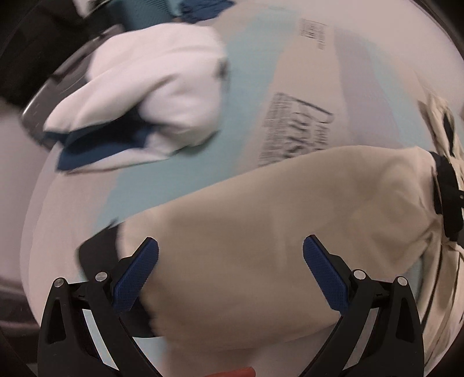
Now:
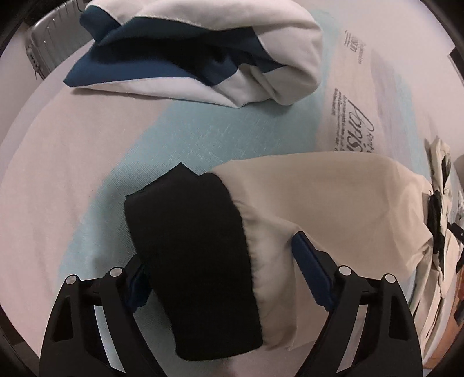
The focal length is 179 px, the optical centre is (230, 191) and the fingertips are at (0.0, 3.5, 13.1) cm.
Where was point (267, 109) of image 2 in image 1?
[188, 151]
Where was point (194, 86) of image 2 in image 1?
[133, 154]
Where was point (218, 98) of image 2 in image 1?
[152, 156]
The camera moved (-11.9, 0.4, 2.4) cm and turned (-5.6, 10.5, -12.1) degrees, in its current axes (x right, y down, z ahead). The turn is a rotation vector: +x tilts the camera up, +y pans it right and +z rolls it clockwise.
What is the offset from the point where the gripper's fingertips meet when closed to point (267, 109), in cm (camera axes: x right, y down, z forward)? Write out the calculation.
In image 1: (188, 151)
Lens distortion: small
Without the rotation = (188, 151) rotated by (5.6, -10.5, 12.1) degrees = (162, 117)
Disparity in x = 162 − 267 = -105 px
Pixels from centre = 162 − 230 = -68 px
Depth = (focal length × move right − pixels from centre × move ahead) ÷ disparity = (179 × (-11.9) − (-68) × 2.4) ÷ (-105) = (-2130.1 − (-163.2)) ÷ (-105) = -1966.9 ÷ (-105) = 18.7 cm
Right of the camera ≈ 4.3 cm
Down from the camera ≈ -9.4 cm
Offset = (right, down, depth) − fingertips = (4.3, -9.4, 18.7) − (0.0, 3.5, 13.1) = (4.3, -12.9, 5.6) cm
Would closing now pinch that exact spot? no
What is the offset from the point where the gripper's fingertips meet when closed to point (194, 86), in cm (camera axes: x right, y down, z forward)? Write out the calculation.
In image 1: (133, 154)
Lens distortion: too large to triangulate
Depth by eye ≈ 15.2 cm
Right of the camera ≈ -3.5 cm
Down from the camera ≈ -10.3 cm
Offset = (right, down, depth) − fingertips = (-3.5, -10.3, 15.2) − (0.0, 3.5, 13.1) = (-3.5, -13.8, 2.1) cm
Would closing now pinch that exact spot? no
